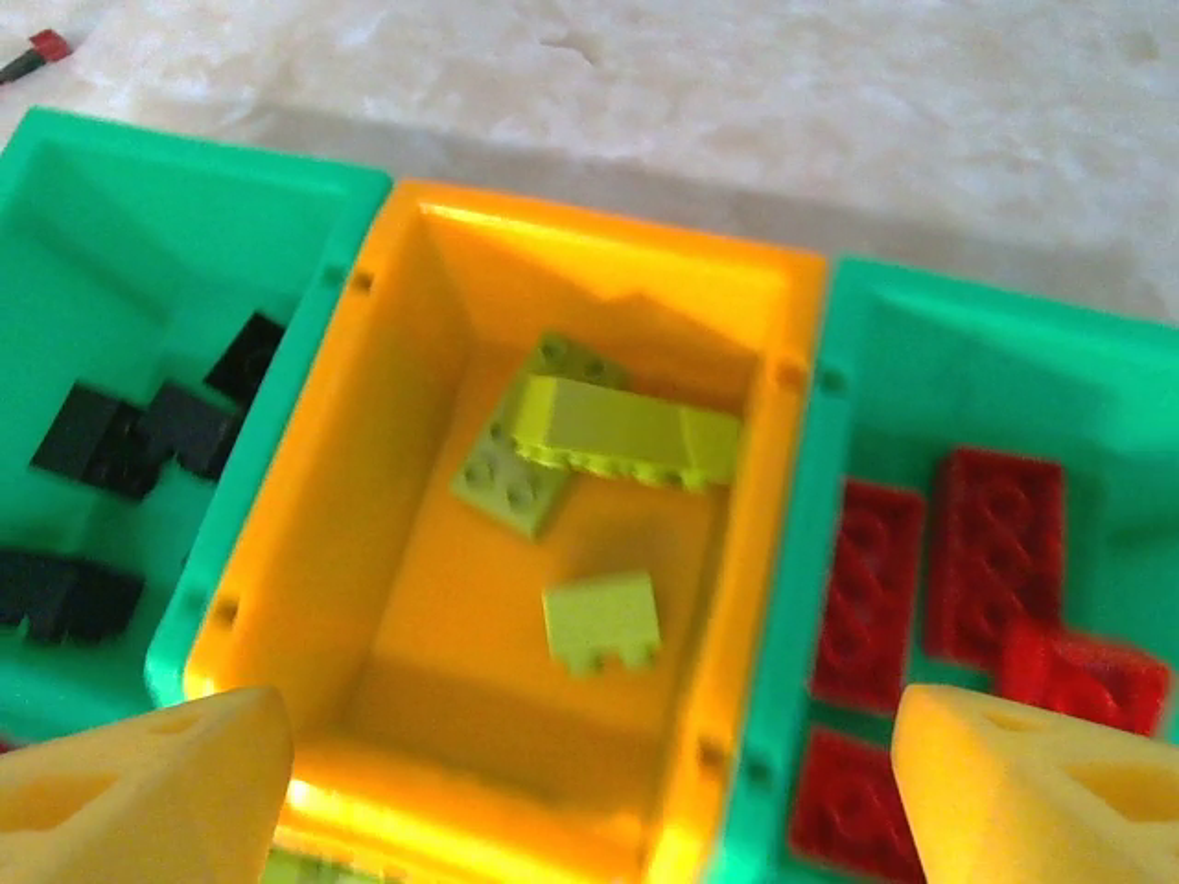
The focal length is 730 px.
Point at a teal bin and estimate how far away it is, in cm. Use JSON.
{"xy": [1106, 396], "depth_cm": 19.1}
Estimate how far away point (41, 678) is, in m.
0.20
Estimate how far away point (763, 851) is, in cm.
14.4
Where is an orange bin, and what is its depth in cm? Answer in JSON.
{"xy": [415, 553], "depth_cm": 24.5}
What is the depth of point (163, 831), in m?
0.07
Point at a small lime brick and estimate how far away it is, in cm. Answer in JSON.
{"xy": [603, 623], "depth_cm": 20.2}
